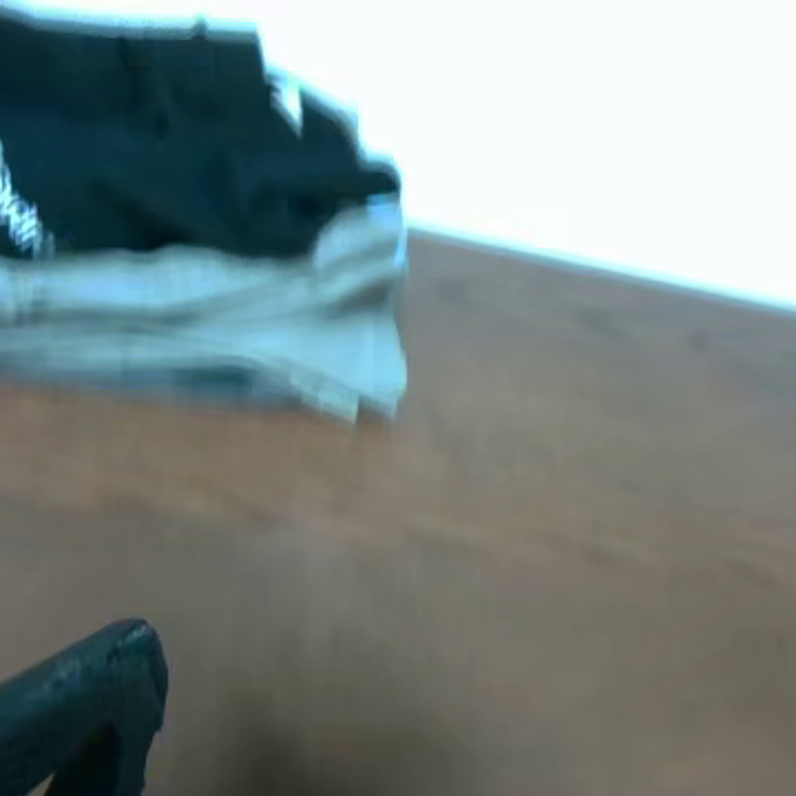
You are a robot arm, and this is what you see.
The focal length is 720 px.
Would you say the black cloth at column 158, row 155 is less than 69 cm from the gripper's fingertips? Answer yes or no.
yes
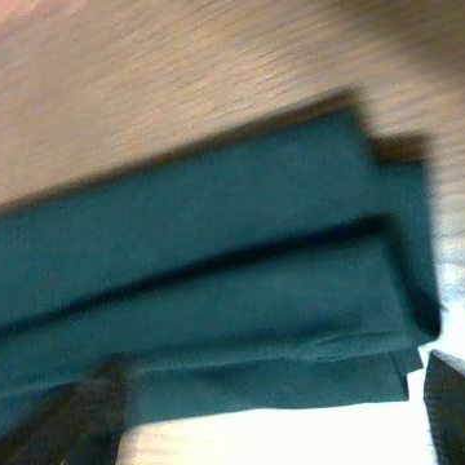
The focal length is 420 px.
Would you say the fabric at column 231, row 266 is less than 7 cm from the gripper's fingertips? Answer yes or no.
no
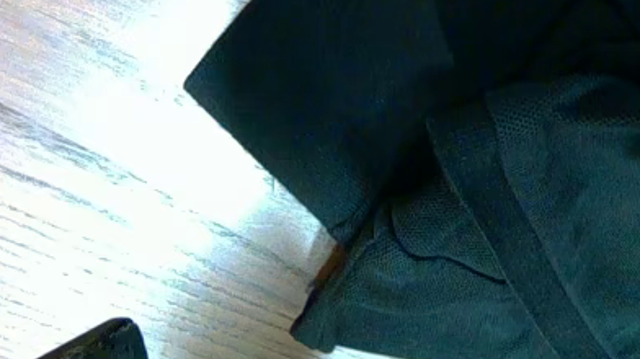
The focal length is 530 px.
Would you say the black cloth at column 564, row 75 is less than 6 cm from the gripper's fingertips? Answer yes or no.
no
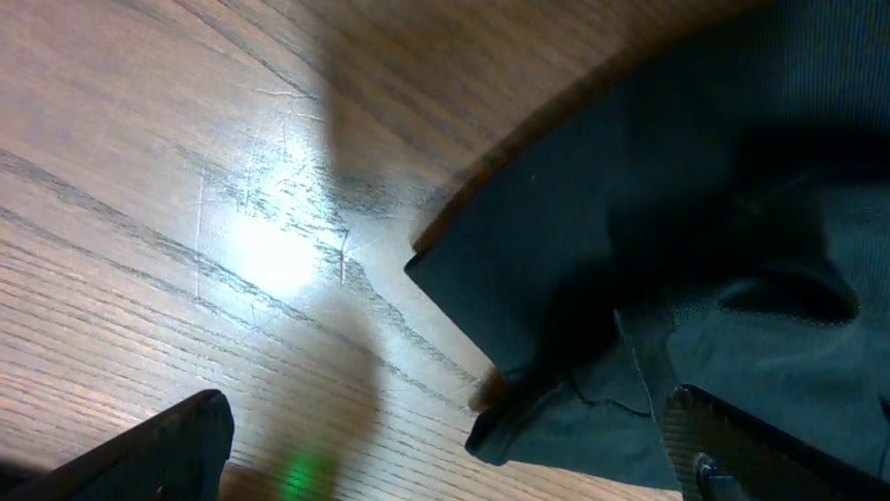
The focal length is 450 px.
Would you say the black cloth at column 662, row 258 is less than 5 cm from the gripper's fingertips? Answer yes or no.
no
